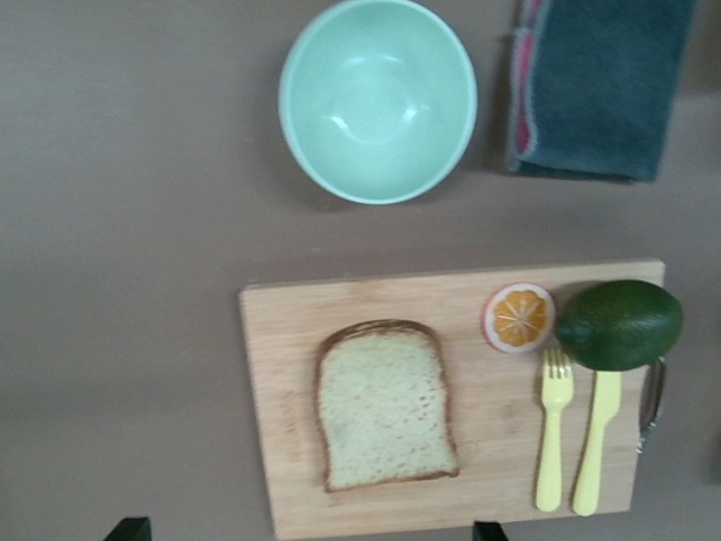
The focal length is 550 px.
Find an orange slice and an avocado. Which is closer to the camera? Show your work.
Orange slice: pixel (520, 317), depth ≈ 42.9 cm
Avocado: pixel (619, 325), depth ≈ 37.9 cm
Depths: 37.9 < 42.9
Closer: avocado
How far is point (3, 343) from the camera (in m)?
0.440
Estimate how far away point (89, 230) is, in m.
0.411
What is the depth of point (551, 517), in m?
0.505
